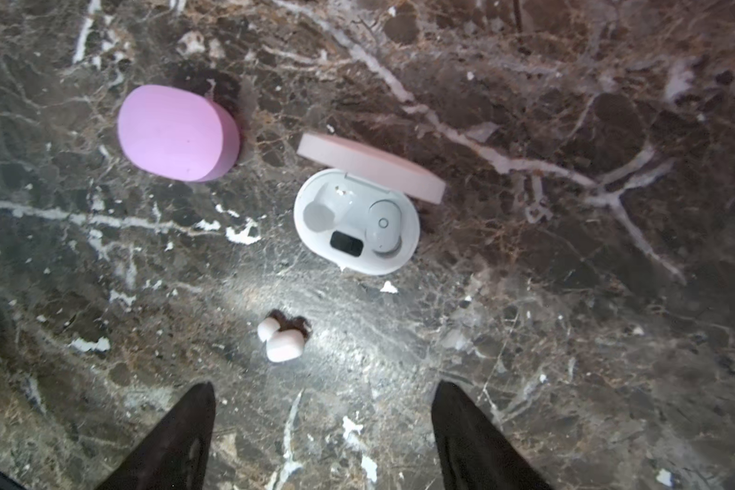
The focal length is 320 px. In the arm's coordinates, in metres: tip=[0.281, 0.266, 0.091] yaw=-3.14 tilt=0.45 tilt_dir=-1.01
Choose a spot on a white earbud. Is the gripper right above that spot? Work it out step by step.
White earbud: at (385, 218)
Going straight down, the gripper lands at: (354, 306)
Error right in the image ≈ 0.017 m
Error up in the image ≈ 0.047 m
Image right, in the arm's axes = (cos(yaw), sin(yaw)) = (cos(-3.14), sin(-3.14)) = (-1.000, -0.002)
Image up, in the arm's axes = (-sin(yaw), cos(yaw)) = (0.002, -1.000)
Move = error right * image right + error up * image up = 0.017 * (-1.000, -0.002) + 0.047 * (0.002, -1.000) = (-0.017, -0.047) m
Goal = tip + move = (0.281, 0.266) + (-0.017, -0.047) = (0.264, 0.219) m
Length of the move = sqrt((-0.017)^2 + (-0.047)^2) = 0.050 m
Lined up (within 0.02 m)? 0.050 >= 0.02, so no
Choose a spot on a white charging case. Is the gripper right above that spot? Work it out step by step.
White charging case: at (354, 212)
Going straight down, the gripper lands at: (354, 306)
Error right in the image ≈ 0.002 m
Error up in the image ≈ 0.048 m
Image right, in the arm's axes = (cos(yaw), sin(yaw)) = (cos(-3.14), sin(-3.14)) = (-1.000, -0.002)
Image up, in the arm's axes = (-sin(yaw), cos(yaw)) = (0.002, -1.000)
Move = error right * image right + error up * image up = 0.002 * (-1.000, -0.002) + 0.048 * (0.002, -1.000) = (-0.002, -0.048) m
Goal = tip + move = (0.281, 0.266) + (-0.002, -0.048) = (0.279, 0.218) m
Length of the move = sqrt((-0.002)^2 + (-0.048)^2) = 0.048 m
Lined up (within 0.02 m)? 0.048 >= 0.02, so no
